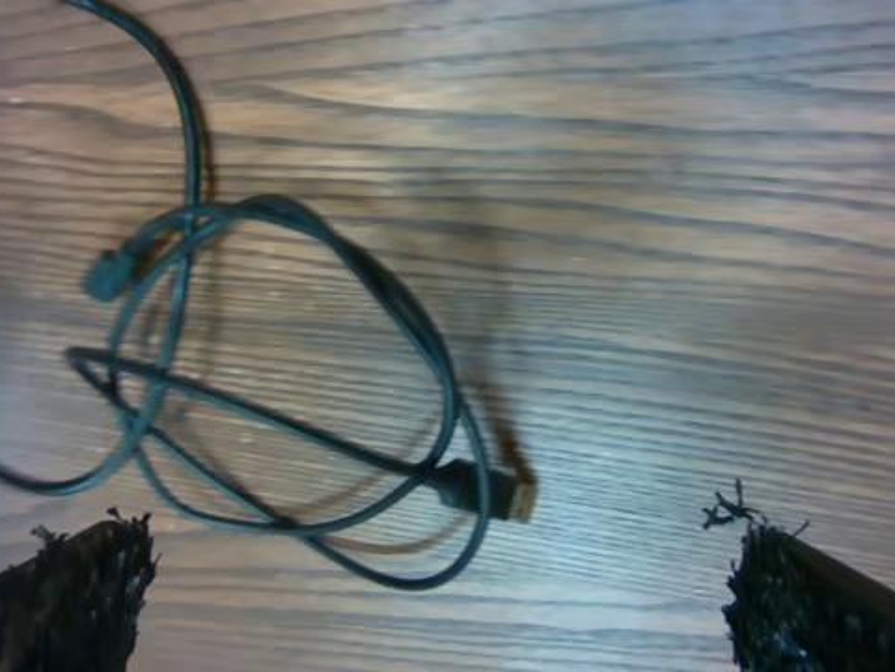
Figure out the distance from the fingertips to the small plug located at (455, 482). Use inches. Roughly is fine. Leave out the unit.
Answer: 4
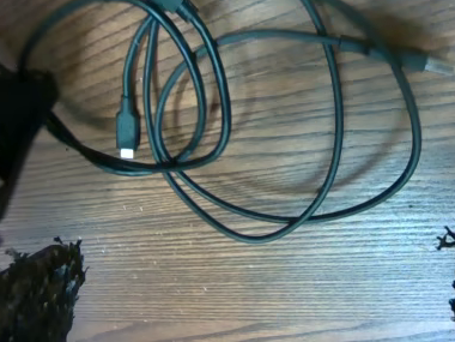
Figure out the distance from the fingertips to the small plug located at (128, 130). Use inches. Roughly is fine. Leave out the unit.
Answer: 6
